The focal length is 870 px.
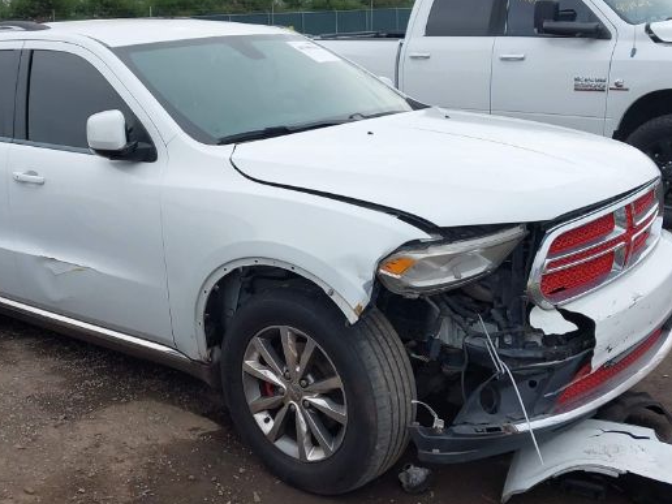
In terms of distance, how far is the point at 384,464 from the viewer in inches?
124

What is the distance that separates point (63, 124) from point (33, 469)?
1592 millimetres

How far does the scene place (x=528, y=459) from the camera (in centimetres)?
331

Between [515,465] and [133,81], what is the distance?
7.34 feet

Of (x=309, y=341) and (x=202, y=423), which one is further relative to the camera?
(x=202, y=423)

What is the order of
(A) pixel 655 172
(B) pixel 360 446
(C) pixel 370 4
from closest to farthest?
1. (B) pixel 360 446
2. (A) pixel 655 172
3. (C) pixel 370 4

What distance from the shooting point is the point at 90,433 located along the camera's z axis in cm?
384

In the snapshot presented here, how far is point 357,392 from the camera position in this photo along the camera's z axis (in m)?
3.03

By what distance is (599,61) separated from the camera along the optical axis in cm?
728

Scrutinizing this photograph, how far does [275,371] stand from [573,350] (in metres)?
1.07

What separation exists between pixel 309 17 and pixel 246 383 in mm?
42863

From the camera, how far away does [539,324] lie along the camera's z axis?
9.92ft

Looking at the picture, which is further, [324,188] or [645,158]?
[645,158]

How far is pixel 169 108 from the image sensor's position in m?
3.70

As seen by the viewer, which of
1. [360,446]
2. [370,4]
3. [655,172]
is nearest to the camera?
[360,446]

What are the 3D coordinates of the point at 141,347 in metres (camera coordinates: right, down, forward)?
(-0.86, 0.42, 3.81)

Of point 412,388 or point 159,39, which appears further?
point 159,39

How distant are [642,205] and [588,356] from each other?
810mm

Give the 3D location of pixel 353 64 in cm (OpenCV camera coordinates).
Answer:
(9, -104, 483)

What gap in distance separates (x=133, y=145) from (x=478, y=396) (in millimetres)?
1730

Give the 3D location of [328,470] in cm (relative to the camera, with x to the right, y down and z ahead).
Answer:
(-3, 80, 321)

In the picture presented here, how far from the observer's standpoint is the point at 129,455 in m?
3.65

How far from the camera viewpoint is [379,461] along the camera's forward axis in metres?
3.11
